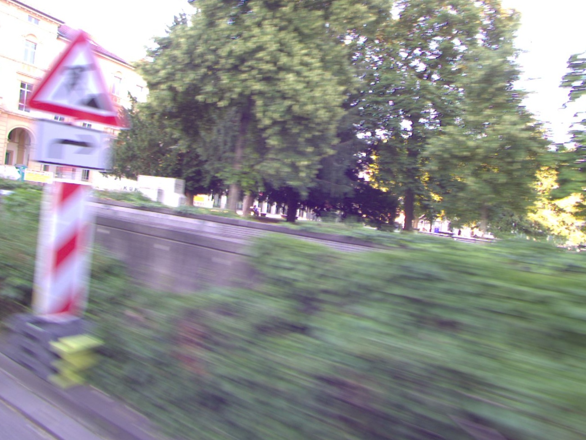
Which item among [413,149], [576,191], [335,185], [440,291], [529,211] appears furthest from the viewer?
[335,185]

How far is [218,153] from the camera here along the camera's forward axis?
71.8 feet

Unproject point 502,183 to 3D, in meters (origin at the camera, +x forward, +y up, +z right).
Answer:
(14.05, 1.20, 7.10)

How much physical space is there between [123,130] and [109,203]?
7.66 metres

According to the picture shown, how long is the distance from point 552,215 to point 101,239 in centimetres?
8558

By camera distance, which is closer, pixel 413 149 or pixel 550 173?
pixel 550 173

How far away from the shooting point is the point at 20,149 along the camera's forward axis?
46039 millimetres

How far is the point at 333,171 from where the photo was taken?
20.8 m

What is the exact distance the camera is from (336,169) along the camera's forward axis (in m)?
20.7

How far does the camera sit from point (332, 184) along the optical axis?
2077 cm

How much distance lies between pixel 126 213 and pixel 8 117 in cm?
4024

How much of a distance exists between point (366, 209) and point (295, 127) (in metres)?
21.7

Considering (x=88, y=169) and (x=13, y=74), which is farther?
(x=13, y=74)

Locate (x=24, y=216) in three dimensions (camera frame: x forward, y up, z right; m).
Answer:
(5.22, 0.05, -3.35)

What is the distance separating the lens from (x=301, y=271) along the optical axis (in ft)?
10.4

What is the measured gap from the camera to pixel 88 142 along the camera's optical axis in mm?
3324

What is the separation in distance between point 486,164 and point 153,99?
11.8m

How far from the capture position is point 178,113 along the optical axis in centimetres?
1547

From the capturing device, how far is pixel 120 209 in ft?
33.7

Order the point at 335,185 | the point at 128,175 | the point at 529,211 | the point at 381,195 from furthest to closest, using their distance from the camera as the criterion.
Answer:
the point at 381,195 > the point at 128,175 > the point at 335,185 > the point at 529,211

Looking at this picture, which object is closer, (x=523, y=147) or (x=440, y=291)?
(x=440, y=291)

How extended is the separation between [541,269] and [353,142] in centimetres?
1596

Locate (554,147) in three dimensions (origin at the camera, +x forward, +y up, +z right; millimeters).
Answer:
(14909, 2511, 9402)
